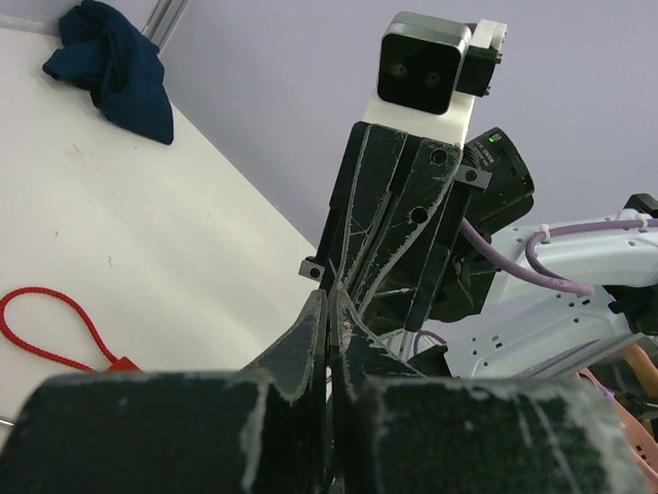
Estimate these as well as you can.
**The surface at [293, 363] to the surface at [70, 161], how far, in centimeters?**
about 54.3 centimeters

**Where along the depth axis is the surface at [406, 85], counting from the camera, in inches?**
about 8.3 inches

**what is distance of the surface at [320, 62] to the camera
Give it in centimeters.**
about 71.7 centimeters

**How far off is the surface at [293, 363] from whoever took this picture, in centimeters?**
about 8.2 centimeters

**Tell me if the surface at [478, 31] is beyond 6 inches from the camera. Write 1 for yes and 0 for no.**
1

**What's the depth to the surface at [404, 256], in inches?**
about 8.3 inches

